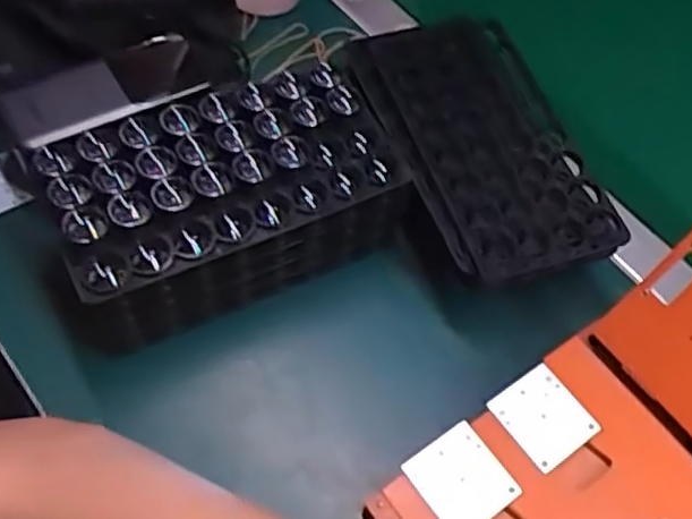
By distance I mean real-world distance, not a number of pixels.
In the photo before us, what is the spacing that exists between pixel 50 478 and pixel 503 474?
8.62 inches

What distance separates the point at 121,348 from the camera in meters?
0.45

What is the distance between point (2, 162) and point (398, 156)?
25.4 centimetres

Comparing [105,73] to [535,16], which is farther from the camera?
[535,16]

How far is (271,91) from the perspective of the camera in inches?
17.94

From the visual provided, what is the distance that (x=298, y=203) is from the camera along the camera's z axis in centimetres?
43.7

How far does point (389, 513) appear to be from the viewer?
0.39 m

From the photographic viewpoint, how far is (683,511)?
39.8cm

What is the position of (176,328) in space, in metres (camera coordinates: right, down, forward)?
(-0.096, 0.039, 0.445)

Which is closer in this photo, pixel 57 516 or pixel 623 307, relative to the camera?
pixel 57 516

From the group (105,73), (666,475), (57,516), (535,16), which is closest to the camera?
(57,516)

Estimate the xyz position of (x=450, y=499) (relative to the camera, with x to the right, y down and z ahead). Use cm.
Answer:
(5.3, 12.2, 39.3)

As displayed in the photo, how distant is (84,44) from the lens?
51.5cm

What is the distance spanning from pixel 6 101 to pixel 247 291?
200mm

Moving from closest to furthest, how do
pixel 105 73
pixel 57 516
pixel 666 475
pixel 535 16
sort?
pixel 57 516 → pixel 666 475 → pixel 105 73 → pixel 535 16

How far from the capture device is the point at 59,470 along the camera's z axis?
34.0 centimetres

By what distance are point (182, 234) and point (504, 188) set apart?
7.21 inches

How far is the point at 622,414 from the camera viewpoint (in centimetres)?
42.2

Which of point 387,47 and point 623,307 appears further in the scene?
point 387,47

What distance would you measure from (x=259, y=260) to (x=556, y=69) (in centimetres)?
91.0

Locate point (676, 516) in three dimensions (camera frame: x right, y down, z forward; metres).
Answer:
(0.171, 0.133, 0.397)

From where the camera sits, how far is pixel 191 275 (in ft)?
1.39

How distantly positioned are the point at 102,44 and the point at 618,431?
39.8 centimetres
